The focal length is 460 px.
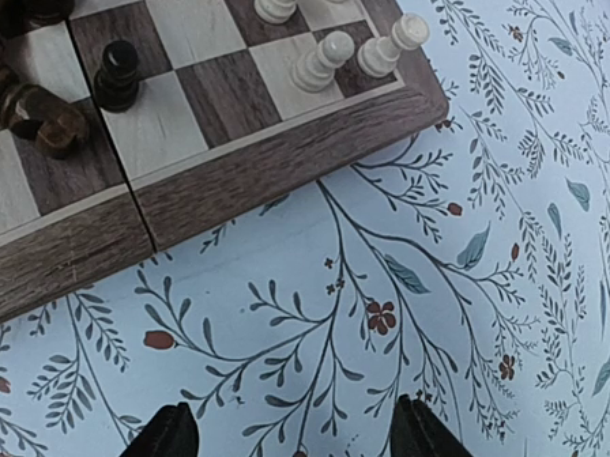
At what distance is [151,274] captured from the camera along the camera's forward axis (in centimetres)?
16.1

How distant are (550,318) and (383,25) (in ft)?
0.633

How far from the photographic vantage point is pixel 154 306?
0.160 metres

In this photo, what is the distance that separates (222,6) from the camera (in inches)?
6.19

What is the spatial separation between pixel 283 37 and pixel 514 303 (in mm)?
182

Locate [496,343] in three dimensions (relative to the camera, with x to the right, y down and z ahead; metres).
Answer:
(0.101, 0.062, 0.227)

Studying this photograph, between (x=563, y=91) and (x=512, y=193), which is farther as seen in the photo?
(x=563, y=91)

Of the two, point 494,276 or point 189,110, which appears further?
point 494,276

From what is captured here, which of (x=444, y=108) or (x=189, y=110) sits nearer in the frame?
(x=189, y=110)

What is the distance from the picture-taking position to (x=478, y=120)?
9.53 inches

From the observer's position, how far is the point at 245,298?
175 mm

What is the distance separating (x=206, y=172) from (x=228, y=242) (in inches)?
1.42

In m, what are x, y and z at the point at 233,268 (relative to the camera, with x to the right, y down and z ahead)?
(-0.027, 0.015, 0.174)

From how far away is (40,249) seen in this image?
0.122 meters

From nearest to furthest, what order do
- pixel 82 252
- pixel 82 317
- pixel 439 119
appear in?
pixel 82 252 < pixel 82 317 < pixel 439 119

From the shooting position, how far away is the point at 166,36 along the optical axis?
147 millimetres

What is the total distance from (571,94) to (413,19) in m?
0.208

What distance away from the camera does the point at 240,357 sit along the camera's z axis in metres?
0.171

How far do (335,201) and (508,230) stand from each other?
0.361 ft

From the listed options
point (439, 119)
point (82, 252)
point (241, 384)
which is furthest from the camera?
point (439, 119)

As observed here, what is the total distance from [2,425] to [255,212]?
126 millimetres

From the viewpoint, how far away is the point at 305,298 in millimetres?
185

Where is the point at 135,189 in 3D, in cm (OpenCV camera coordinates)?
(-5.3, -1.2, 13.7)
